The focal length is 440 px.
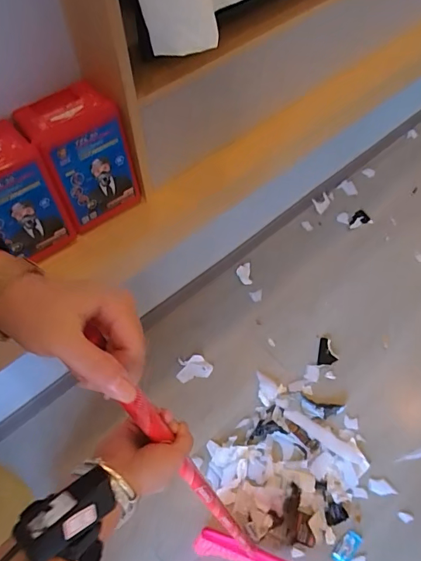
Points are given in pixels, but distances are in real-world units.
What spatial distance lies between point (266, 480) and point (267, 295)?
0.592 meters

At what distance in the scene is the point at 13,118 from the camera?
2.141 feet

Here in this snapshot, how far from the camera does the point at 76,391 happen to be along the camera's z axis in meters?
1.243

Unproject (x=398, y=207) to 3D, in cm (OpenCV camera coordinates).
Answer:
(71.2, -27.5, 166.5)

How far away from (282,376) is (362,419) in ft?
0.867

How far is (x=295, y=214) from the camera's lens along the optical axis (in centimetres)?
163.7

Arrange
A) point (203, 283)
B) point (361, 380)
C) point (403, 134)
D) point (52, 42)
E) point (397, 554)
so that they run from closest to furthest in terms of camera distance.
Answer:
1. point (52, 42)
2. point (397, 554)
3. point (361, 380)
4. point (203, 283)
5. point (403, 134)

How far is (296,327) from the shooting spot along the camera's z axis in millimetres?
1467

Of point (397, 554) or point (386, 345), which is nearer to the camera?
point (397, 554)

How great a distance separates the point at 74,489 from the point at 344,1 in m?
0.886

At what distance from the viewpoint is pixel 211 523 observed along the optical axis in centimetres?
118.0

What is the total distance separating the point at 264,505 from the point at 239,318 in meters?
0.574

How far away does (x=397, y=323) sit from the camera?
1.478 meters

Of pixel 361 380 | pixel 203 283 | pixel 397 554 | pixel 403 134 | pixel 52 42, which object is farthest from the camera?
pixel 403 134

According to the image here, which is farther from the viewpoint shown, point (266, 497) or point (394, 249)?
point (394, 249)

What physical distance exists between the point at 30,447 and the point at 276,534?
695mm

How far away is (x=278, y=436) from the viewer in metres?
1.261

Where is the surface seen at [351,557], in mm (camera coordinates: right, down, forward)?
(371, 727, 1140)

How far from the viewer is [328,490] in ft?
3.935

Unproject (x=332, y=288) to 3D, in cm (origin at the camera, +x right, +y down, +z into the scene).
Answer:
(42.8, 3.0, 153.4)

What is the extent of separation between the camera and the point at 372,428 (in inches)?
50.99

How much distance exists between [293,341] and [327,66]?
32.97 inches
